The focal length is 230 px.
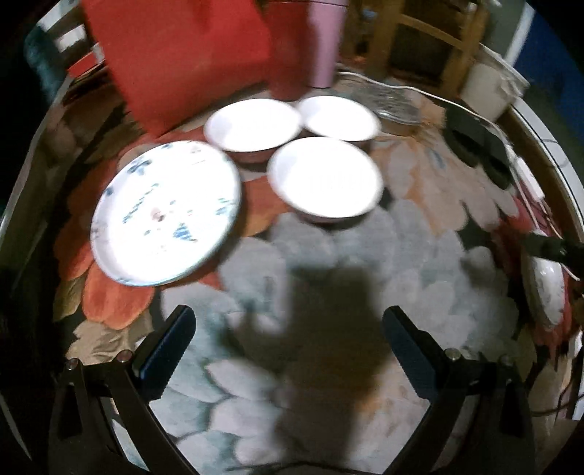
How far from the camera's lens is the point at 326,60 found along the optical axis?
318 millimetres

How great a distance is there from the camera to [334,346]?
0.20 metres

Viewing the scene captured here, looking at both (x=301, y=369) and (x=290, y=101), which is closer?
(x=301, y=369)

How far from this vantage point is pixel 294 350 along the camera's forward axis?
0.19 metres

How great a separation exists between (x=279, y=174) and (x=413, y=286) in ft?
0.63

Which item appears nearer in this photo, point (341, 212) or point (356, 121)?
point (341, 212)

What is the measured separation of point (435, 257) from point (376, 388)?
17.0 cm

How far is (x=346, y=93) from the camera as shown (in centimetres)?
38.1

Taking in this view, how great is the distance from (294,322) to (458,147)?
0.43 m

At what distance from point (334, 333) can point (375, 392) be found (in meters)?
0.08

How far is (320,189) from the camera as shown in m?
0.25

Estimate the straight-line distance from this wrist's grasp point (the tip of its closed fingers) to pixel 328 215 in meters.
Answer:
0.09

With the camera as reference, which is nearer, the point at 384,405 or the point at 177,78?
the point at 384,405

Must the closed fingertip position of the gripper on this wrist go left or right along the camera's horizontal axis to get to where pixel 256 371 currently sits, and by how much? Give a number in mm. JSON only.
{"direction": "left", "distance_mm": 32}

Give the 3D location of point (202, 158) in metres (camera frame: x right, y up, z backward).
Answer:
(-0.111, 0.106, -0.252)

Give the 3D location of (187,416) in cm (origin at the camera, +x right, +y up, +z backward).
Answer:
(-10.3, -17.2, -15.5)

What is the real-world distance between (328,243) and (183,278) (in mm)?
161

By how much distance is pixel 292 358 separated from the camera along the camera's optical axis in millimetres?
191

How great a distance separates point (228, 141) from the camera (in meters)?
0.27

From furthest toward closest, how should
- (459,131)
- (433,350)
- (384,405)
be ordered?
(459,131) → (384,405) → (433,350)

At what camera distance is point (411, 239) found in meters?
0.25

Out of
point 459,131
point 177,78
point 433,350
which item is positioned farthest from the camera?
point 459,131

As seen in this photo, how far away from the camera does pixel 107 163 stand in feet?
0.92

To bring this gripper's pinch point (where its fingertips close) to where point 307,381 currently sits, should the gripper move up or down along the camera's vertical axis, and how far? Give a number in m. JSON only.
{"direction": "down", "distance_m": 0.095}

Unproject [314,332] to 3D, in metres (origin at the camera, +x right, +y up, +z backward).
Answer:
(0.022, -0.085, -0.202)

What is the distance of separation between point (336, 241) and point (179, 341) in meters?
0.19

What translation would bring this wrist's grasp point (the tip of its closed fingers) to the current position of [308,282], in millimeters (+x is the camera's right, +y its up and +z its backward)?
(17, -5, -91)
